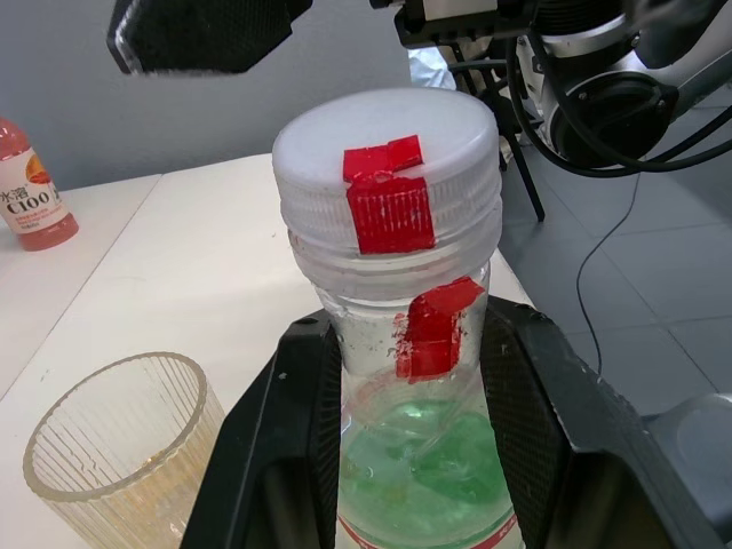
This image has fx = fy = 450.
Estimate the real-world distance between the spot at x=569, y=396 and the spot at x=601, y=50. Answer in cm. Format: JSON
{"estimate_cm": 26.5}
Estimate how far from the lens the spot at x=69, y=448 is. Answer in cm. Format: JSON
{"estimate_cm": 18.6}
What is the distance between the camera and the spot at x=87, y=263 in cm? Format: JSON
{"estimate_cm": 48.7}
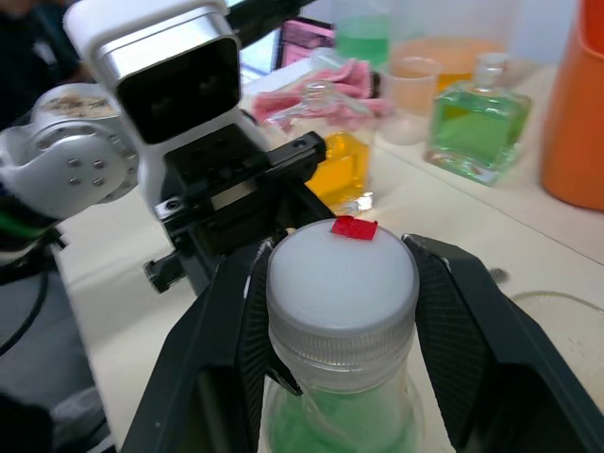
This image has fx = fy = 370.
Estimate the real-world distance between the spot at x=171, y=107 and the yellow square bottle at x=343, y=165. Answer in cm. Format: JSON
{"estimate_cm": 24.3}
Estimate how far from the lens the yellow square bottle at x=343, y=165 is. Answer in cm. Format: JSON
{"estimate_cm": 34.9}
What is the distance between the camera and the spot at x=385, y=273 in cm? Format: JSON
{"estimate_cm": 8.4}
